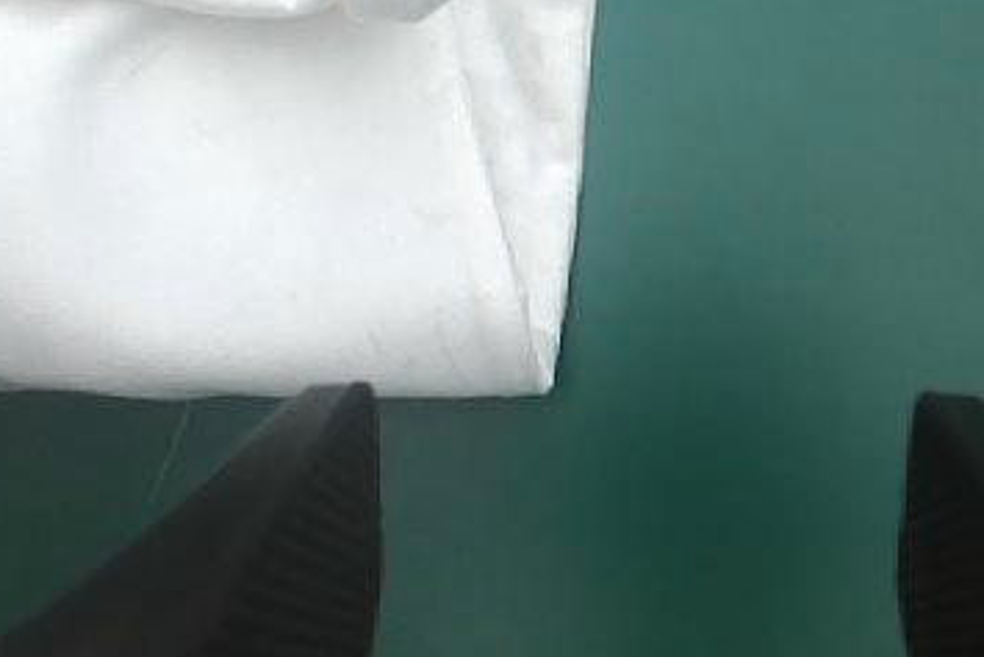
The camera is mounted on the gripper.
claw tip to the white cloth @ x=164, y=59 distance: 18.6 centimeters
